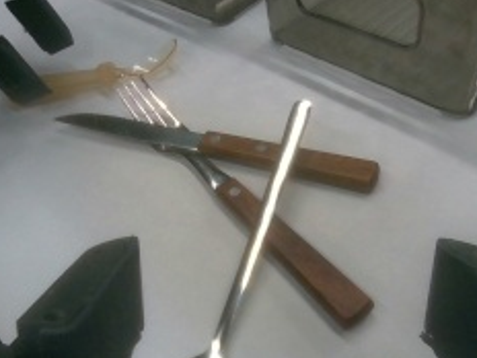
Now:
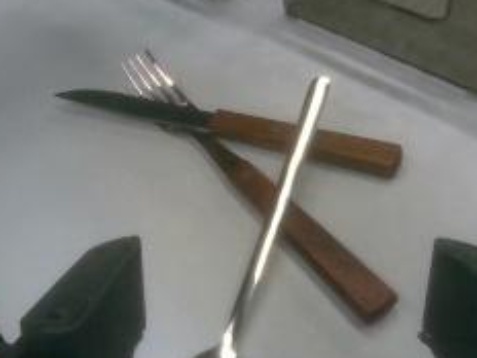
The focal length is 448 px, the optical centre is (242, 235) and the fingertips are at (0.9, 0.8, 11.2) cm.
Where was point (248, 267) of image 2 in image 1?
[235, 277]
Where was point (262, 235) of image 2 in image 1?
[248, 247]
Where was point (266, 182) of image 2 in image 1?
[252, 198]
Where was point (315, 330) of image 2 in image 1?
[298, 335]
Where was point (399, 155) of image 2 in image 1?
[376, 171]
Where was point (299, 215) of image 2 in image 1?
[283, 228]
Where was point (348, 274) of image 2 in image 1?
[328, 283]
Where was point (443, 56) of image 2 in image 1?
[417, 79]
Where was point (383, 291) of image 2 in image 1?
[360, 298]
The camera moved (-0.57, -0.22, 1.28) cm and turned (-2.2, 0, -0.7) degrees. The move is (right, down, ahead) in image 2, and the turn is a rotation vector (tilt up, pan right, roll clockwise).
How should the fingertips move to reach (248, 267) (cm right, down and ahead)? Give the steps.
In image 1: (235, 277)
Lens distortion: small
Without the rotation = (235, 277) rotated by (2.2, 0, 0.7) degrees = (235, 260)
Shift in x = 235 − 248 = -13 px
Pixels from centre = 235 − 242 = -7 px
Depth = (focal length × move right − pixels from centre × move ahead) / shift = (448 × (-0.57) − (-7) × 1.28) / (-13) = (-255.36 − (-8.96)) / (-13) = -246.4 / (-13) = 19.0 cm
Right of the camera = (x − centre x) × depth / focal length = (248 − 242) × 19.0 / 448 = 0.3 cm
Down from the camera = (y − centre y) × depth / focal length = (267 − 235) × 19.0 / 448 = 1.4 cm
Offset = (right, down, depth) − fingertips = (0.3, 1.4, 19.0) − (0.9, 0.8, 11.2) = (-0.6, 0.6, 7.8) cm
Is that point where the fingertips would close? no
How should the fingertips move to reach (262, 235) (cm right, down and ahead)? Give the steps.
In image 1: (248, 247)
Lens distortion: small
Without the rotation = (248, 247) rotated by (2.2, 0, 0.7) degrees = (248, 230)
Shift in x = 248 − 262 = -14 px
Pixels from centre = 248 − 242 = 6 px
Depth = (focal length × move right − pixels from centre × move ahead) / shift = (448 × (-0.57) − 6 × 1.28) / (-14) = (-255.36 − 7.68) / (-14) = -263.04 / (-14) = 18.8 cm
Right of the camera = (x − centre x) × depth / focal length = (262 − 242) × 18.8 / 448 = 0.8 cm
Down from the camera = (y − centre y) × depth / focal length = (235 − 235) × 18.8 / 448 = 0.0 cm
Offset = (right, down, depth) − fingertips = (0.8, 0.0, 18.8) − (0.9, 0.8, 11.2) = (-0.1, -0.8, 7.6) cm
Is that point where the fingertips would close? no
